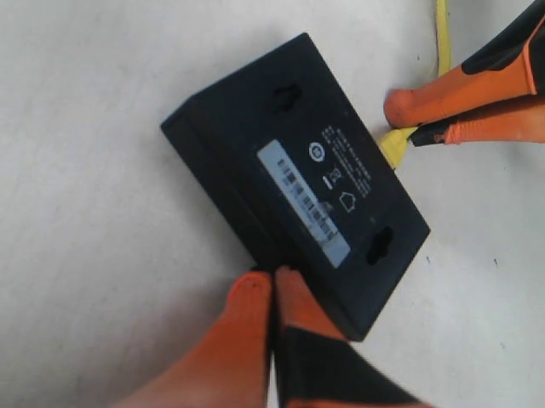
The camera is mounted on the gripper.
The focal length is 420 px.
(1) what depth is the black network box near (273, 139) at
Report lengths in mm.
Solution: About 116 mm.
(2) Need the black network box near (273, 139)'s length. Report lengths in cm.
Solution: About 8.1 cm.
